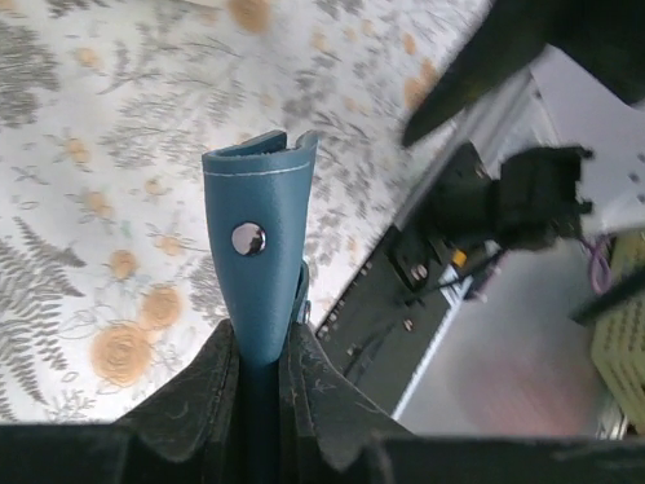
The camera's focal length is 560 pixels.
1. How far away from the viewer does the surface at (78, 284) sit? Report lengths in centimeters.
33.0 cm.
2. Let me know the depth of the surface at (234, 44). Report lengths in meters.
0.437 m.
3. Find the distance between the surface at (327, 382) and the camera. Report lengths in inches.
3.8 in.
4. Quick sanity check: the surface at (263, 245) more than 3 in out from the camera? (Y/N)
Y.
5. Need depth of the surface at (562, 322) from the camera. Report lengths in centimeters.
78.6 cm.
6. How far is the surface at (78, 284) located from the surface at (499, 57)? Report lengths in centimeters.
26.7 cm.
